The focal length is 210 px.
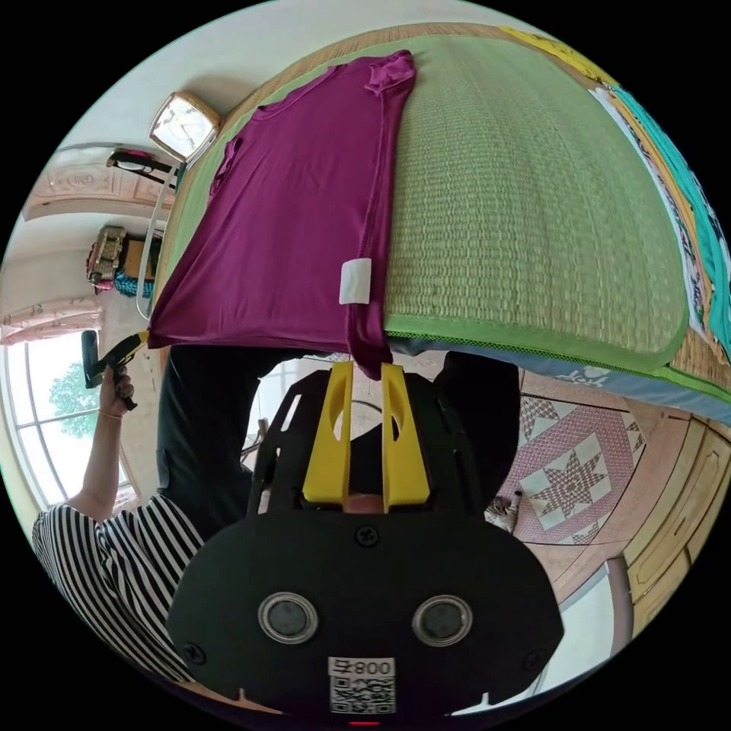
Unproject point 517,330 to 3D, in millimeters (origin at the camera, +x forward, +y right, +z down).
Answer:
(110, 91, -24)

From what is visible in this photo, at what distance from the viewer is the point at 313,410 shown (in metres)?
0.09

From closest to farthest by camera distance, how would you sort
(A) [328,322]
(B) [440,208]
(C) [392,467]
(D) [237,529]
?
(D) [237,529]
(C) [392,467]
(B) [440,208]
(A) [328,322]

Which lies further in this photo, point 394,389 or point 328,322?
point 328,322

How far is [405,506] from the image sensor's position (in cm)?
5.9

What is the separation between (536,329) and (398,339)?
97mm

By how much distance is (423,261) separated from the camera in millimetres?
139

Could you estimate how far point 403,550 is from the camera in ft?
0.13

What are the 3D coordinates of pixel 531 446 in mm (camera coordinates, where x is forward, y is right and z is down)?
(564, 548, 255)

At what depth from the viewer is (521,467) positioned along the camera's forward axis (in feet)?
1.90

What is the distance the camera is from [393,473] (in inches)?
2.59

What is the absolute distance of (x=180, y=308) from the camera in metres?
0.28

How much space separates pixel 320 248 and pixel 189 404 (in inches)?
12.60

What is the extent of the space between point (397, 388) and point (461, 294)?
7.9cm

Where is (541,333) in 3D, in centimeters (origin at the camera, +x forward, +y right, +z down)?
(10.4, 10.6, -2.2)

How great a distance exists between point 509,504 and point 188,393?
0.99 meters

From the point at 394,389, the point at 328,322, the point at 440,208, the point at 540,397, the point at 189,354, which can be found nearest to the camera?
the point at 394,389

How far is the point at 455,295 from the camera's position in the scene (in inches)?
5.04

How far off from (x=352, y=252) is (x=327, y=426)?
152 mm

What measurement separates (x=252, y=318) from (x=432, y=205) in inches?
8.35

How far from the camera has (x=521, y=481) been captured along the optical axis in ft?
1.89

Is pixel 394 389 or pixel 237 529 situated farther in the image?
pixel 394 389

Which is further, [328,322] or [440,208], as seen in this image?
[328,322]
